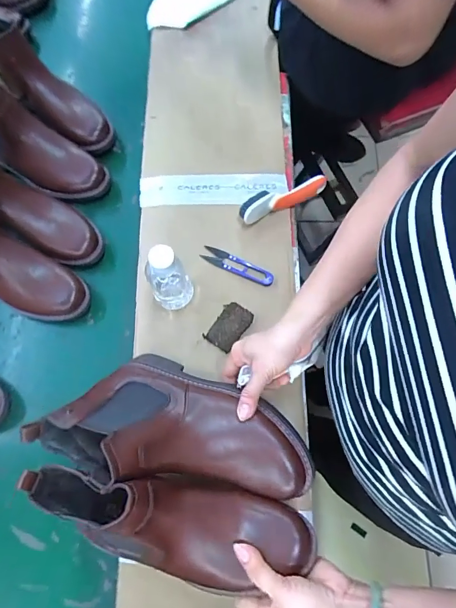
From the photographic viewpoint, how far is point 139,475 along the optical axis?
0.38m

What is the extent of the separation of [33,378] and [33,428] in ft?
0.75

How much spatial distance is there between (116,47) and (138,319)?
3.181ft

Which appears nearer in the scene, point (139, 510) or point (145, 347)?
point (139, 510)

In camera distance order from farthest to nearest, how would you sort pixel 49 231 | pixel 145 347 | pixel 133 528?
pixel 49 231, pixel 145 347, pixel 133 528

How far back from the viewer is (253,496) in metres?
0.42

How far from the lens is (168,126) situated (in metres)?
0.70

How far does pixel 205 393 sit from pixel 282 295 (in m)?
0.21

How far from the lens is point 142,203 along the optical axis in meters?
0.64

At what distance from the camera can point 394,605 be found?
1.120 feet

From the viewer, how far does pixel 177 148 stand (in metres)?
0.72

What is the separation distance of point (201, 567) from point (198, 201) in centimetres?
50.5

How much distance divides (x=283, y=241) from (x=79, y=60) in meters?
1.00

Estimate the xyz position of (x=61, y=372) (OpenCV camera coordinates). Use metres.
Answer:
(-0.264, 0.109, 0.604)

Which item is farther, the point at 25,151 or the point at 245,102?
the point at 245,102

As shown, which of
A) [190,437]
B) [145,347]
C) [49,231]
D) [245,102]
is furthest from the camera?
[245,102]

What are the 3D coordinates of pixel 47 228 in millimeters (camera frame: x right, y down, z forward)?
(-288, -121, 609)

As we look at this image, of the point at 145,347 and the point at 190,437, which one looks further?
the point at 145,347

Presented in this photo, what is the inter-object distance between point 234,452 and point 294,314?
0.18m

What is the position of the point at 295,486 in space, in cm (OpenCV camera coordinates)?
(7.4, 19.9, 41.7)

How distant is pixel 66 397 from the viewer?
0.59 meters

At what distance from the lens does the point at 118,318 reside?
613 mm

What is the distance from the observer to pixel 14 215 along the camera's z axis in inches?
22.91
